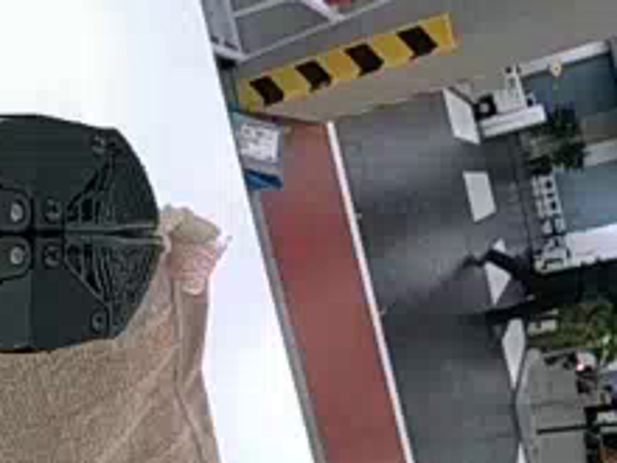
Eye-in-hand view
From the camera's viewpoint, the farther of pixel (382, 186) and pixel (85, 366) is pixel (382, 186).
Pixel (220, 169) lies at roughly 0.48 metres from the camera.
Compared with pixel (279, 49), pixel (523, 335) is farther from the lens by 5.75 metres.
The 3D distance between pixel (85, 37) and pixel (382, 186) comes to 3.40 metres.
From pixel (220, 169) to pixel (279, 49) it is 1.73 metres.
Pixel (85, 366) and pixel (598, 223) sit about 10.45 metres from each other.
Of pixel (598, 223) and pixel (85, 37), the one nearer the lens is pixel (85, 37).
